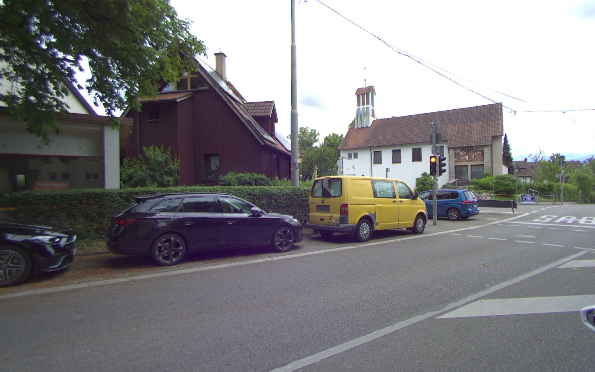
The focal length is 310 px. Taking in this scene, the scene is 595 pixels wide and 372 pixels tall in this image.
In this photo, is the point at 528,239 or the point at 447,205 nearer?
the point at 528,239

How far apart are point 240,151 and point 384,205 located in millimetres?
8905

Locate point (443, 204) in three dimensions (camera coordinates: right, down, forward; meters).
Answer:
(7.69, 0.85, 16.33)

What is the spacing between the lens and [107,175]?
12.2 metres

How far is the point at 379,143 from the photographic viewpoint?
173 ft

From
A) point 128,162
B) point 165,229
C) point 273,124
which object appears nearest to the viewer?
point 165,229

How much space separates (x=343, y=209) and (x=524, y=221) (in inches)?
400

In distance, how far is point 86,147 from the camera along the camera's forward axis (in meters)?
12.1

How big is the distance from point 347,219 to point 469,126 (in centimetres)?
4579

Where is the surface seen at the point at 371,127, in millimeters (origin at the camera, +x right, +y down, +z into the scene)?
(13441, -10934, 56949)

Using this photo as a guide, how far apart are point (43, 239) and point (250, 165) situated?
11.3 metres

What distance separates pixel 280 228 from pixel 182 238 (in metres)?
2.34

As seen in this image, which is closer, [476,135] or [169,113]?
[169,113]

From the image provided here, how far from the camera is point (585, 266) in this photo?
597 centimetres

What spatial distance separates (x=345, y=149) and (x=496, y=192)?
28600 millimetres

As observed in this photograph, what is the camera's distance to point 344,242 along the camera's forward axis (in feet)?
28.9

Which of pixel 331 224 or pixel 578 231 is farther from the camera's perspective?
pixel 578 231

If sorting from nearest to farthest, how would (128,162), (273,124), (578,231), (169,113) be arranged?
(578,231) → (169,113) → (128,162) → (273,124)

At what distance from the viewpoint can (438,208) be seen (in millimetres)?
16518

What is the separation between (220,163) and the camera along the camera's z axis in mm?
16369

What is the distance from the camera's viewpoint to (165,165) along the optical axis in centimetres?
1420

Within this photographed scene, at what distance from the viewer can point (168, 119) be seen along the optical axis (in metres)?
15.4

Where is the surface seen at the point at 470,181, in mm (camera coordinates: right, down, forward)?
(21396, -799, 38194)
